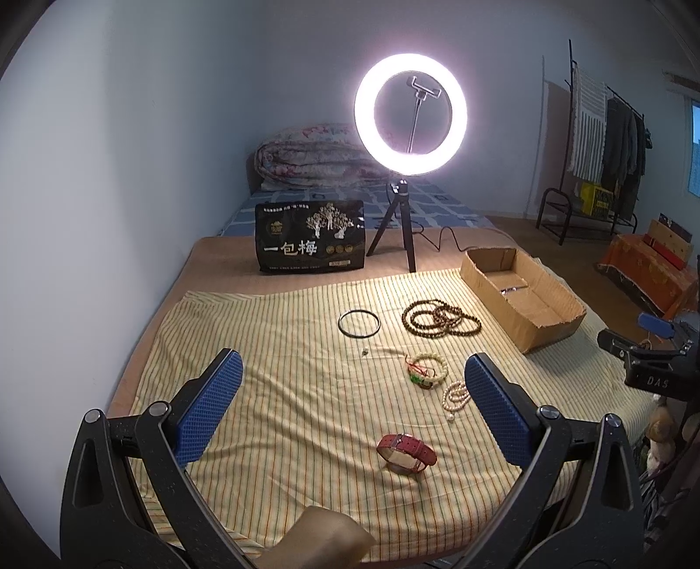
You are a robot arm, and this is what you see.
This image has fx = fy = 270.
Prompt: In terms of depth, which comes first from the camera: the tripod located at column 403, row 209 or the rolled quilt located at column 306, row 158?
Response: The tripod.

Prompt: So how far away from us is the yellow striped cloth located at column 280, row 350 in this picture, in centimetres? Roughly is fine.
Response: Around 40 centimetres.

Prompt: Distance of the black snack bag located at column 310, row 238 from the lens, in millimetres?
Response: Around 568 millimetres.

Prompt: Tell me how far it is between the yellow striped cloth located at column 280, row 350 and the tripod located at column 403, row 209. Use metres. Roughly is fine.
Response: Around 0.39 metres.

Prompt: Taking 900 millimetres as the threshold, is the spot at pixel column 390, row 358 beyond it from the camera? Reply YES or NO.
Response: NO.

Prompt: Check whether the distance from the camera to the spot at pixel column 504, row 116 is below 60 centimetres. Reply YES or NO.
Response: NO.

